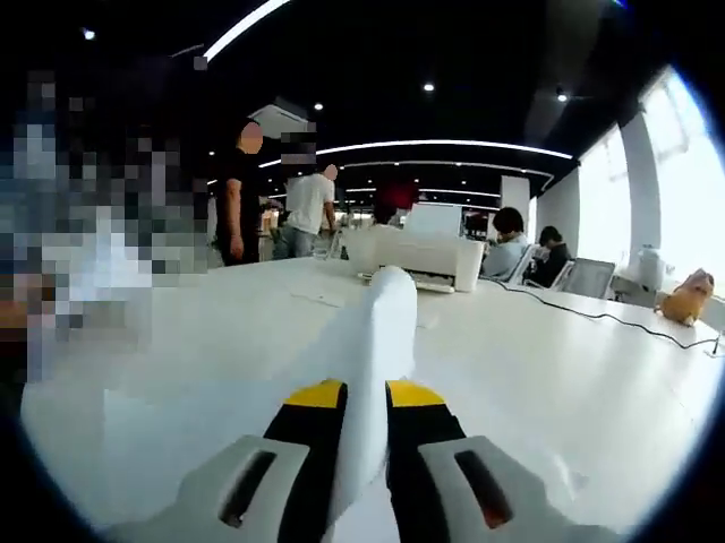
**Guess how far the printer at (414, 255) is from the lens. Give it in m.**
about 0.706 metres

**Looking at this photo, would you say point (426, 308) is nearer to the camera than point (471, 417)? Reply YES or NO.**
NO

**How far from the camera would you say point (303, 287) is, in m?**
about 0.583 metres

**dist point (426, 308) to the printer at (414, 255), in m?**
about 0.264 metres

